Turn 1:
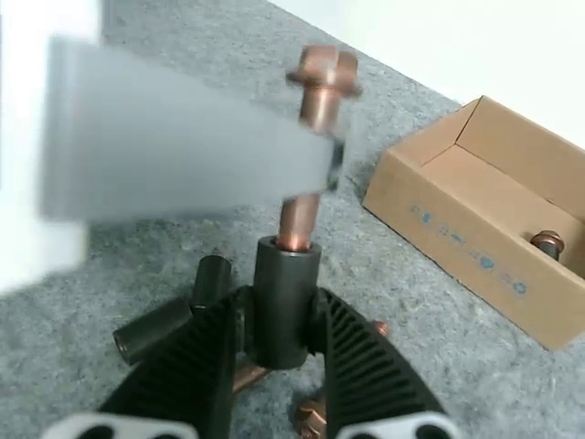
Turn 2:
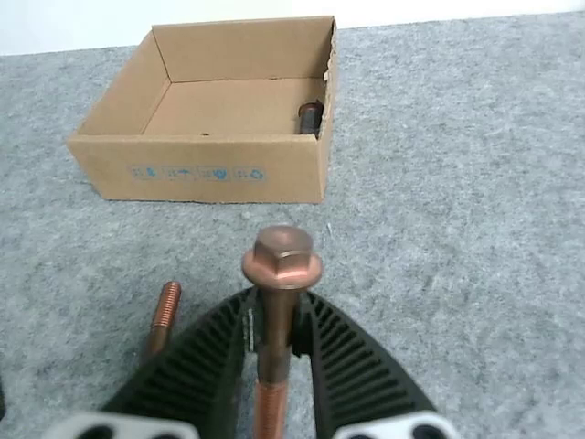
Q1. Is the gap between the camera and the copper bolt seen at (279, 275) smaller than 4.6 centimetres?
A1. no

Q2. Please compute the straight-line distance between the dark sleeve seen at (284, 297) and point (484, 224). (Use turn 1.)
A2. Straight line: 16.2 centimetres.

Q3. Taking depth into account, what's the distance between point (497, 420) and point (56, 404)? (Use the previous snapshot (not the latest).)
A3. Approximately 20.4 centimetres.

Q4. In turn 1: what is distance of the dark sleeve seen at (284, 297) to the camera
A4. Maybe 11.5 centimetres.

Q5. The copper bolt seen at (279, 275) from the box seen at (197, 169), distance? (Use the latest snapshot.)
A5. It comes to 15.5 centimetres.

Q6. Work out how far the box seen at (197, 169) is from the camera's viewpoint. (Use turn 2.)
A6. The depth is 24.7 centimetres.

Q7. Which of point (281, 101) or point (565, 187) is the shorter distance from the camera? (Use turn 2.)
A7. The closer one is point (565, 187).

